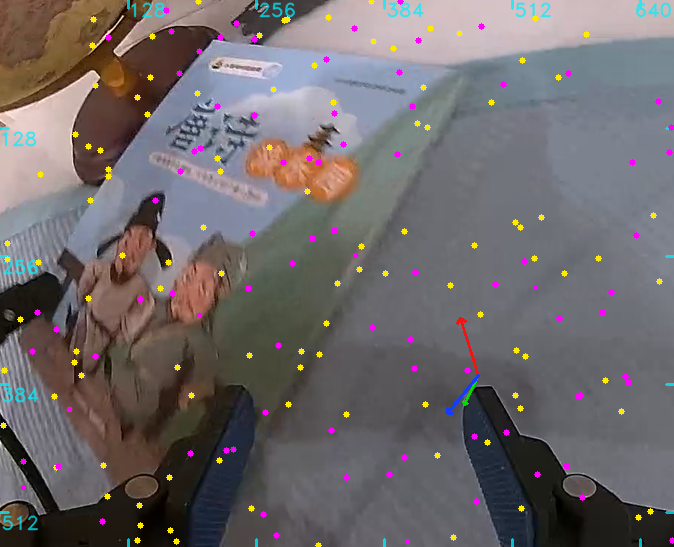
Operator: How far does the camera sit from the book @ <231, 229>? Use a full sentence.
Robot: In camera coordinates, the book @ <231, 229> has a depth of 18.7 centimeters.
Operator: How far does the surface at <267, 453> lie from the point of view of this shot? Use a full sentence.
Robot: Measured from the camera, the surface at <267, 453> is 14.7 centimeters away.
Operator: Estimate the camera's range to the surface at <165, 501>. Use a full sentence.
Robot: The surface at <165, 501> is at a depth of 7.4 centimeters.
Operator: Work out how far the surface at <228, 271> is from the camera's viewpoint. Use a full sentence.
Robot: From the lens, the surface at <228, 271> is about 17.8 centimeters away.
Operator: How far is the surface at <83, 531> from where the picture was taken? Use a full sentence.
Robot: The distance between the lens and the surface at <83, 531> is 6.6 centimeters.
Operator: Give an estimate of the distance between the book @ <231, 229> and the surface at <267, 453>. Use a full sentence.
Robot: The real-world distance between the book @ <231, 229> and the surface at <267, 453> is approximately 9.1 centimeters.
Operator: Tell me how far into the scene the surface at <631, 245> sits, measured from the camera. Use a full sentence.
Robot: Along the camera's viewing axis, the surface at <631, 245> is 12.6 centimeters out.
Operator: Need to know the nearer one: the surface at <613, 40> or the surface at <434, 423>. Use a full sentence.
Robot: Looking at the surface at <613, 40> and the surface at <434, 423>, the camera sits closer to the surface at <434, 423>.
